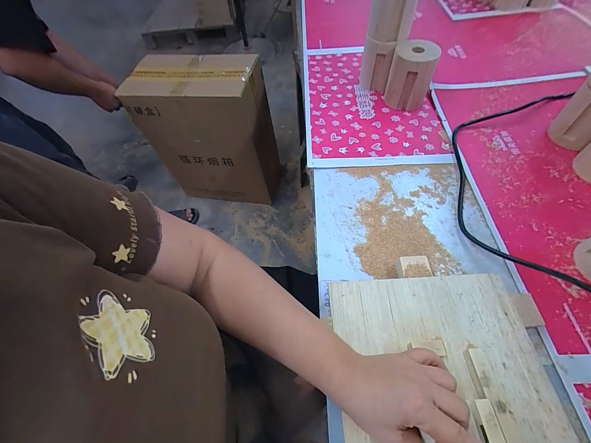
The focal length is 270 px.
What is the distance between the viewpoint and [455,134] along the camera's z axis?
50.8 centimetres

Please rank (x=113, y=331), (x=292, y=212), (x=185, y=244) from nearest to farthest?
(x=113, y=331) → (x=185, y=244) → (x=292, y=212)

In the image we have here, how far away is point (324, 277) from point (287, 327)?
4.96 inches

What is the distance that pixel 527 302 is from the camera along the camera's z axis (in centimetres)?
31.4

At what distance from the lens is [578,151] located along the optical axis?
0.46 m

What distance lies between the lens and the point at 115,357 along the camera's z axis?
14.0 centimetres

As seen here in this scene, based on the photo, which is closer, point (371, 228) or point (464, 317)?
point (464, 317)

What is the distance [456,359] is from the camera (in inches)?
11.18

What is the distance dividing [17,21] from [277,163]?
0.94 metres

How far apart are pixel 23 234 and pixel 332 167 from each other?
0.42m

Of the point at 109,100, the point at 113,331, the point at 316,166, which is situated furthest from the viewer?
the point at 109,100

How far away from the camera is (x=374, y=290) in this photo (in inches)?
13.00

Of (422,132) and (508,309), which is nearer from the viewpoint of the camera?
(508,309)

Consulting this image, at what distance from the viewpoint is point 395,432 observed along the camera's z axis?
8.89 inches

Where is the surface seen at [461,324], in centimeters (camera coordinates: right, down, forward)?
(18.9, 11.7, 30.3)

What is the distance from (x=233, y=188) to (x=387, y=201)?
3.014 ft

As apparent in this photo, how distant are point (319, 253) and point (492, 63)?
2.135ft

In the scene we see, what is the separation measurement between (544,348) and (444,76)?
562mm

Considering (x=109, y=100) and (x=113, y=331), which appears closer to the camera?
(x=113, y=331)

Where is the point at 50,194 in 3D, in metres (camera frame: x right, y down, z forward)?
(-0.150, -0.016, 0.163)

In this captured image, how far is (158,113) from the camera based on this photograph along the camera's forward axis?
3.057ft

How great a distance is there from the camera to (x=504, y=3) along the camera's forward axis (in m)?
0.79

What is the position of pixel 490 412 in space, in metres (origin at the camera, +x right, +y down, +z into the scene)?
(0.182, 0.178, 0.249)
